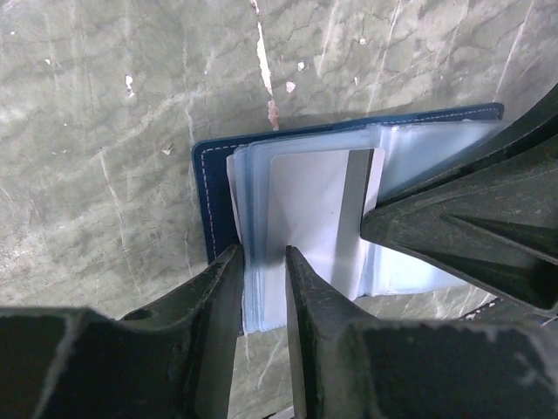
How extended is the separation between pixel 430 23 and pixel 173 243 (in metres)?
0.146

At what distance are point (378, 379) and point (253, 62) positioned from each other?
11.9cm

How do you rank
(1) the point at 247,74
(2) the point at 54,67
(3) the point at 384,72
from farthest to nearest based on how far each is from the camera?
(3) the point at 384,72 → (1) the point at 247,74 → (2) the point at 54,67

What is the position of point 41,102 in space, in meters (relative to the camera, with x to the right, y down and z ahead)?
(-0.075, -0.034, 0.106)

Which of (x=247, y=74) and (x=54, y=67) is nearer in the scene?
(x=54, y=67)

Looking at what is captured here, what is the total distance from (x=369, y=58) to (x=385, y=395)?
141 mm

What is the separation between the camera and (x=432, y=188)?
150 millimetres

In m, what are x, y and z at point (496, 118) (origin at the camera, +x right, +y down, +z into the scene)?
(0.116, -0.050, 0.180)

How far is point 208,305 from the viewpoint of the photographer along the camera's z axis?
8.4 centimetres

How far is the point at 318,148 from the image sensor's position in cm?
13.9

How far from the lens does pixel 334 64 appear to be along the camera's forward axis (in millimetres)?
138

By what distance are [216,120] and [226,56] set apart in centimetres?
2.3

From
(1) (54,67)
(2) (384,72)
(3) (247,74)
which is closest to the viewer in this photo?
(1) (54,67)

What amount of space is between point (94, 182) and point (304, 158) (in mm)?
79

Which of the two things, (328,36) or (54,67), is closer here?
(54,67)

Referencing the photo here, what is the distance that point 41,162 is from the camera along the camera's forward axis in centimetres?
11.3

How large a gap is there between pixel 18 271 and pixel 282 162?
0.107 meters

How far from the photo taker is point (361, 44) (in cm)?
13.8

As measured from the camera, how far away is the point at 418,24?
0.144 m

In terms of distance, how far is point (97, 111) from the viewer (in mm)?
113

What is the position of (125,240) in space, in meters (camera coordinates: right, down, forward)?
(-0.061, 0.011, 0.135)

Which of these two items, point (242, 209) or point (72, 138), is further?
point (242, 209)

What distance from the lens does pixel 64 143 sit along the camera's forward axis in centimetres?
11.3
